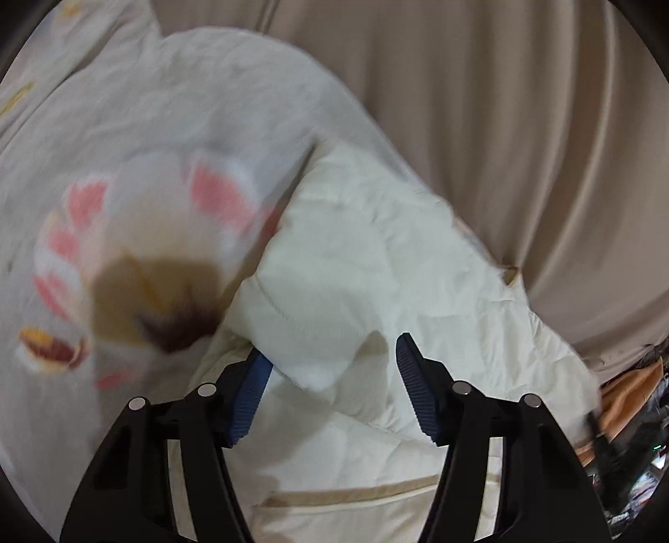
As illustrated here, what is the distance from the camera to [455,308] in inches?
9.04

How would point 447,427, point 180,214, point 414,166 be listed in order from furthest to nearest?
point 414,166 > point 180,214 > point 447,427

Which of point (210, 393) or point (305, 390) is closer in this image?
point (210, 393)

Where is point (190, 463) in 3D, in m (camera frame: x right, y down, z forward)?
(-0.036, 0.048, 0.043)

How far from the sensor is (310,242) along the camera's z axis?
5.98 inches

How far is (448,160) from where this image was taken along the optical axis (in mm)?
299

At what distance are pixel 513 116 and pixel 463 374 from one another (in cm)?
29.3

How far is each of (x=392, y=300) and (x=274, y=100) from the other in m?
0.217

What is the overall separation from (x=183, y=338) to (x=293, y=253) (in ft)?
0.272

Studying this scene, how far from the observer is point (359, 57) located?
23.1 centimetres

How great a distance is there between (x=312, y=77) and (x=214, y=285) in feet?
0.810

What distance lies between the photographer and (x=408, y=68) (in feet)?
0.729

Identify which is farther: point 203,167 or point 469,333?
point 469,333

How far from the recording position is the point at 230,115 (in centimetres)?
18.8

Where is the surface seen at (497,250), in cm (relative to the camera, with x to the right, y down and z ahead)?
(28.1, -3.6, 37.9)

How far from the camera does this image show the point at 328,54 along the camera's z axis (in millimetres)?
238

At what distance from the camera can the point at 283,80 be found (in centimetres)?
21.5

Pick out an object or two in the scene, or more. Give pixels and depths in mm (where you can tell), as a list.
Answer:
- orange garment [636,389]
- cream quilted jacket [376,258]: 191 mm
